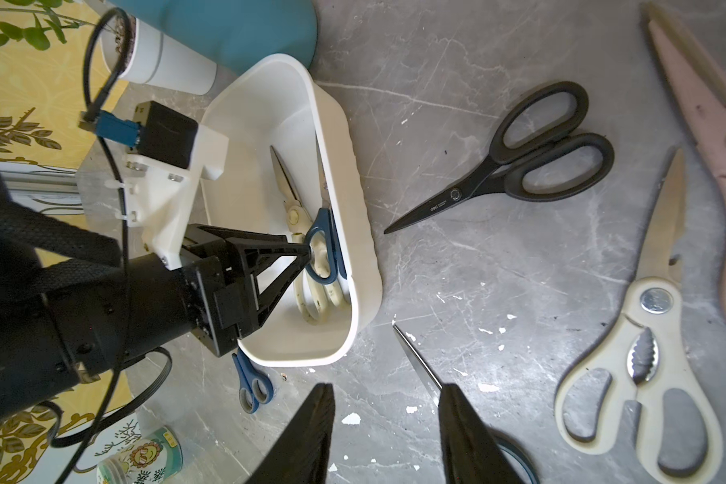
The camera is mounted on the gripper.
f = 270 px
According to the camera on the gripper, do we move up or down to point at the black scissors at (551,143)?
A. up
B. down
A
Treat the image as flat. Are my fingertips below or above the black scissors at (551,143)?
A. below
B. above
A
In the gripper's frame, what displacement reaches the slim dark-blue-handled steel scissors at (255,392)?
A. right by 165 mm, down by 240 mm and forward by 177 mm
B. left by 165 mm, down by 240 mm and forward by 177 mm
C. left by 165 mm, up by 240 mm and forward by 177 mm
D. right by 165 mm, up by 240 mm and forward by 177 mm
B
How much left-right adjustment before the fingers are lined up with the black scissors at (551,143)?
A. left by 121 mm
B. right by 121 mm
B
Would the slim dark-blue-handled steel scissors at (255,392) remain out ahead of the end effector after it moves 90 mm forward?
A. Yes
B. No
A
